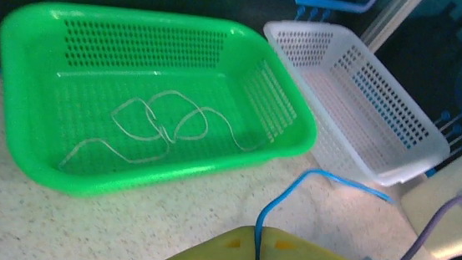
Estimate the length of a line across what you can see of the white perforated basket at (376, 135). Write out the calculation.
Real span ≈ 35.5 cm
Opposite edges: (271, 21), (407, 180)
Apparent span = √((407 - 271)² + (180 - 21)²) = 209 px
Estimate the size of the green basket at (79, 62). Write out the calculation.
Real span ≈ 37.0 cm
Opposite edges: (5, 103), (293, 83)
Apparent span = √((293 - 5)² + (103 - 83)²) = 289 px
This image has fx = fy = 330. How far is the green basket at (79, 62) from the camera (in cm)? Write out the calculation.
Depth = focal length × real span / apparent span = 330 × 37.0 / 289 = 42.2 cm
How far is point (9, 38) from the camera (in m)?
0.350
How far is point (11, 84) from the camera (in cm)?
31.9
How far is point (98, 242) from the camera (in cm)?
35.5
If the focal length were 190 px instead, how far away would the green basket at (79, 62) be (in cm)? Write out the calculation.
Depth = focal length × real span / apparent span = 190 × 37.0 / 289 = 24.3 cm
